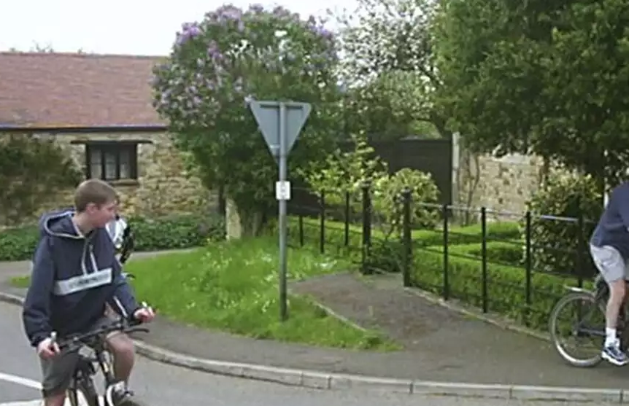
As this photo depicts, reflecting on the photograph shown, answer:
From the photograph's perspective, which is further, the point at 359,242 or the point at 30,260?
the point at 30,260

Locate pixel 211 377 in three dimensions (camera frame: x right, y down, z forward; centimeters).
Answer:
(-100, 171, 1101)

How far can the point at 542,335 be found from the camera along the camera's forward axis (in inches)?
452

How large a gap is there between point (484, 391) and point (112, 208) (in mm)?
4215

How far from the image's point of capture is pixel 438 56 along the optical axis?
11.6 m

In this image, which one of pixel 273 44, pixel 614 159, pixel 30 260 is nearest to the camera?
pixel 614 159

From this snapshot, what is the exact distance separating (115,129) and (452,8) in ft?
85.8

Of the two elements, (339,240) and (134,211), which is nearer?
(339,240)

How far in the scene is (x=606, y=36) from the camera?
9.53 meters

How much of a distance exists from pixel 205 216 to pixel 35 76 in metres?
7.68

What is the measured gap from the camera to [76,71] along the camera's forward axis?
1562 inches

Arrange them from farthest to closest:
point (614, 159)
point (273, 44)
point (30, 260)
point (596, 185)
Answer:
point (30, 260) > point (273, 44) > point (596, 185) > point (614, 159)

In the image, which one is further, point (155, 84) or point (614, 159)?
point (155, 84)

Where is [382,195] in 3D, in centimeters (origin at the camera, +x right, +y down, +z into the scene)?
(122, -13, 1983)

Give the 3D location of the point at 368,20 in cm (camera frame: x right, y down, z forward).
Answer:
(172, -586, 3554)

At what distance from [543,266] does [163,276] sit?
756cm

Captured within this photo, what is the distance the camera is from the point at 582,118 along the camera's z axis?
991 cm

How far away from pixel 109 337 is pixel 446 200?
1909 cm

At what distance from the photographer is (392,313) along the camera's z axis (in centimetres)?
1330

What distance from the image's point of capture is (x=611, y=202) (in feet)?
32.1

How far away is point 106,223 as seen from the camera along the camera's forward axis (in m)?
6.46

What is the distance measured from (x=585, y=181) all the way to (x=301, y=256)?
613 centimetres

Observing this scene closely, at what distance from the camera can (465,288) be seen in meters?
13.6
